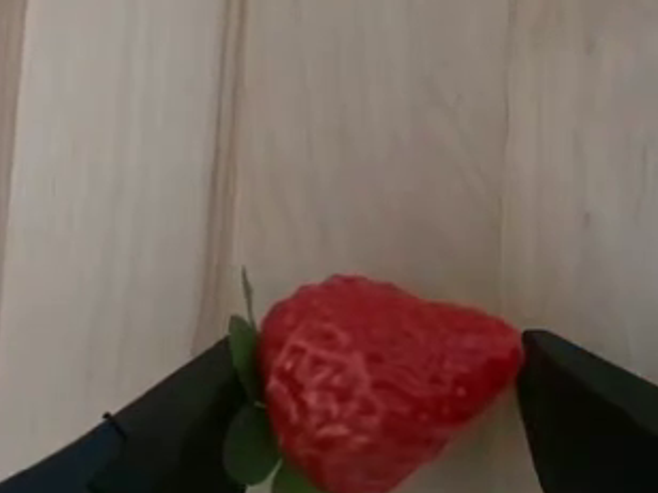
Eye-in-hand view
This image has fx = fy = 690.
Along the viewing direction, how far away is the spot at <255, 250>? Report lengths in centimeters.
about 12.2 centimeters
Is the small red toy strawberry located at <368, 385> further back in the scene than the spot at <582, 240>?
no
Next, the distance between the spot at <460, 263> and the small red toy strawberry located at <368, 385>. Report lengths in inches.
about 1.3 inches
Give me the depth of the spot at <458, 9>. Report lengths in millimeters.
about 117 millimeters
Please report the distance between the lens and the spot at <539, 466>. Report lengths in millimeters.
about 97 millimeters
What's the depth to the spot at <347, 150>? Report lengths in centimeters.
about 12.0 centimeters
